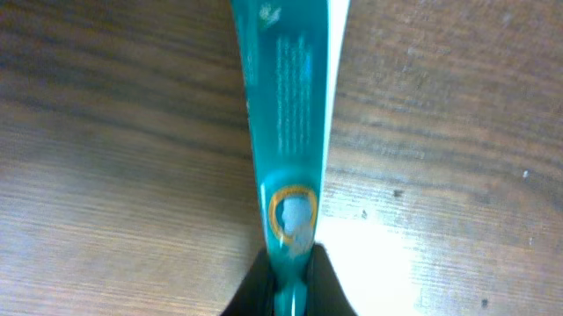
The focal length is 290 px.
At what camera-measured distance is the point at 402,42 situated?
0.304 feet

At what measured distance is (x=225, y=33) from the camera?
89mm

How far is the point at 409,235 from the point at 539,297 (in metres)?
0.071

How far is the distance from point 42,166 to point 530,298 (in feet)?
0.663

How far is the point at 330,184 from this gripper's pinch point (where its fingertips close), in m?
0.033

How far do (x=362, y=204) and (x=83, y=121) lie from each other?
10.2cm

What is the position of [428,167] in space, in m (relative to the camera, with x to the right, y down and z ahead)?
(0.055, 0.004, 0.105)

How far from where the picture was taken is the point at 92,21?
3.38 inches

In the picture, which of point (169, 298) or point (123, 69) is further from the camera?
point (169, 298)

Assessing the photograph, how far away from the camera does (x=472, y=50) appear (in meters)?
0.095

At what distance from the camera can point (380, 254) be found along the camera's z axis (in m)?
0.113

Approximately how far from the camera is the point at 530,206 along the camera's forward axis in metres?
0.112

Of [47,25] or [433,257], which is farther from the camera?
[433,257]

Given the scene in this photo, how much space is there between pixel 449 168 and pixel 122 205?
0.395 feet

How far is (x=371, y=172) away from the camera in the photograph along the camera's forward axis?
104mm

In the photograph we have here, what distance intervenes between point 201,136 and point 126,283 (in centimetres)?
6.7

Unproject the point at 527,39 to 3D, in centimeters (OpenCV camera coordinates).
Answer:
(8.3, -3.9, 9.5)

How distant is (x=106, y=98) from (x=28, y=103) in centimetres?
2.5

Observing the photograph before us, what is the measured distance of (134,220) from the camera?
0.340 feet

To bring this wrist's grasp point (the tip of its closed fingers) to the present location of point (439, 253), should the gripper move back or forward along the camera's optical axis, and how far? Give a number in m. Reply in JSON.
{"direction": "forward", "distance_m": 0.020}

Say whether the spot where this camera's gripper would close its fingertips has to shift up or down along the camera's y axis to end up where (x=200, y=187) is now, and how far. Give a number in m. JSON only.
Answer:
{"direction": "up", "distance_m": 0.024}

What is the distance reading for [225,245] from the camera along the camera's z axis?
108mm

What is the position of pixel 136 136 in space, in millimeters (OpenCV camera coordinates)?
(-48, -7, 96)

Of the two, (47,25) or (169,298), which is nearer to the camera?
(47,25)

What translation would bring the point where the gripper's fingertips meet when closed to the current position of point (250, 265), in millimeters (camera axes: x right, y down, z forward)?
(-11, 7, 16)
